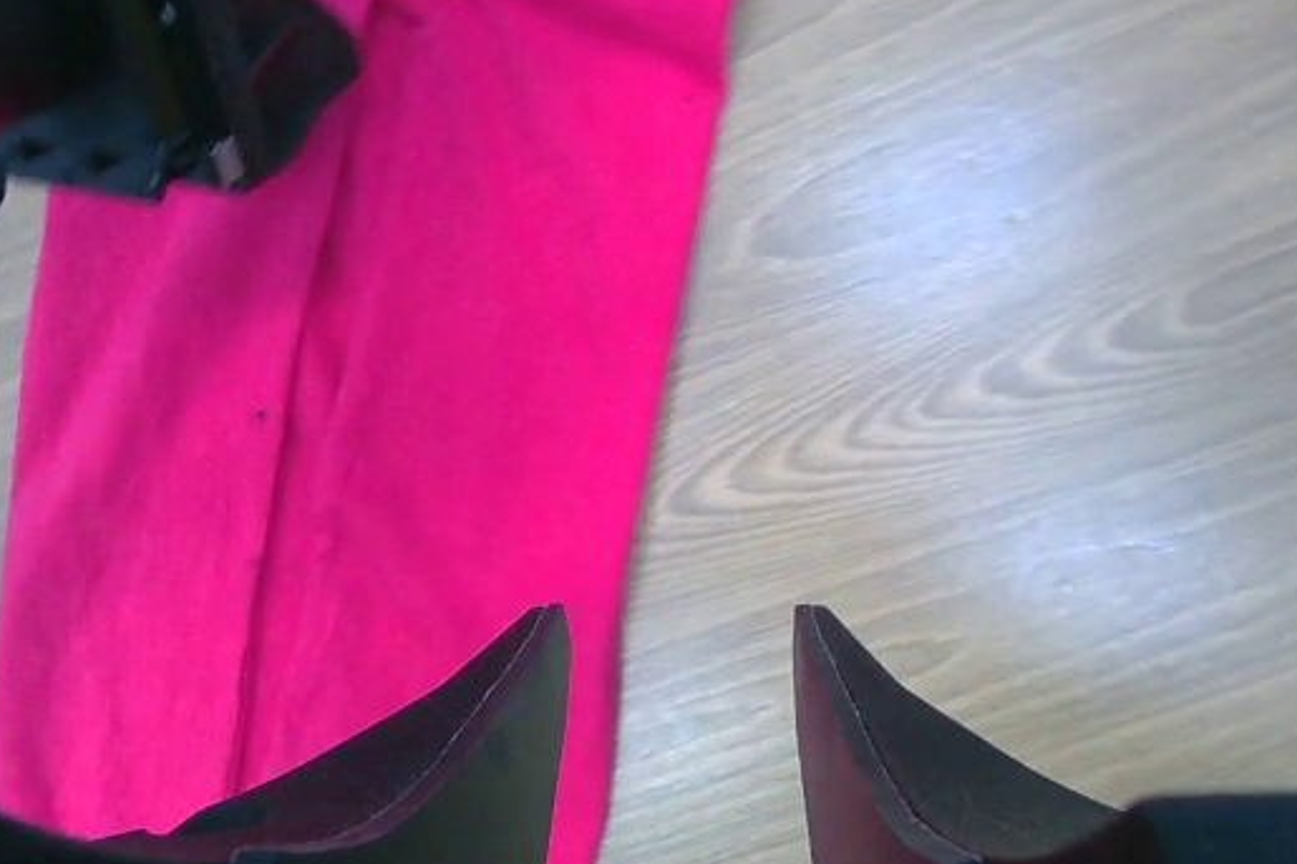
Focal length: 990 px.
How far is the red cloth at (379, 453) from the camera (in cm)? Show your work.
True size ≈ 21.6 cm
Opposite edges: (23, 393), (639, 497)
Size in pixels = √((639 - 23)² + (497 - 393)²) = 625 px
Distance = focal length · true size / size in pixels = 990 · 21.6 / 625 = 34.2 cm
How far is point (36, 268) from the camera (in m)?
0.336
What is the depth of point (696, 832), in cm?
33.9
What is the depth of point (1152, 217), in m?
0.306
